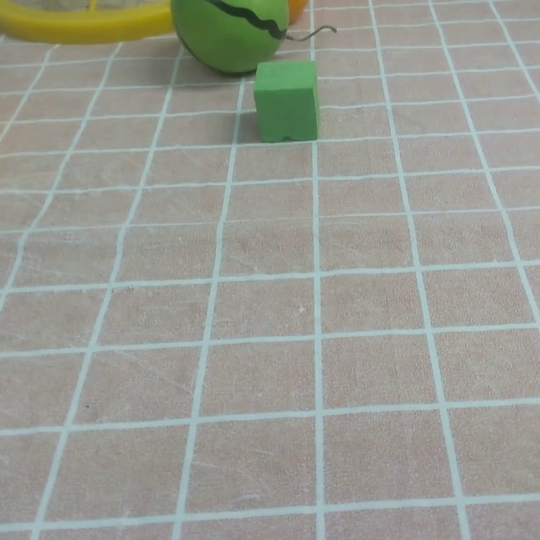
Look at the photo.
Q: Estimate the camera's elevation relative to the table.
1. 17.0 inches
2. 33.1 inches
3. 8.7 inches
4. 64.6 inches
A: 3
